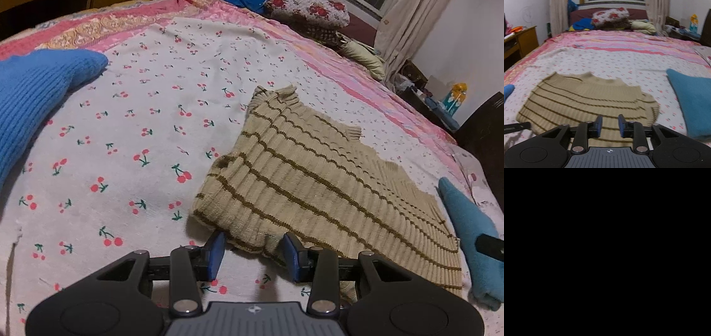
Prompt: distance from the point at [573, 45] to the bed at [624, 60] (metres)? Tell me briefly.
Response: Approximately 0.391 m.

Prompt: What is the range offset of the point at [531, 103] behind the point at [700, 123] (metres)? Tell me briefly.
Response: Close to 0.089 m.

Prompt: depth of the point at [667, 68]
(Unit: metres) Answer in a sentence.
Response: The point at [667, 68] sits about 0.478 m away.

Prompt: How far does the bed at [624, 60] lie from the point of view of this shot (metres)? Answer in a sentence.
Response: I'd say 0.537 m.

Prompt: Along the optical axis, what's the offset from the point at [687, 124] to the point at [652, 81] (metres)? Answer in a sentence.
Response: The gap is 0.188 m.

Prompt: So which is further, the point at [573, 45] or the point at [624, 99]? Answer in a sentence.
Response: The point at [573, 45] is deeper.

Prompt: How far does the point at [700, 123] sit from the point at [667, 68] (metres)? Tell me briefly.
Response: 0.350 m

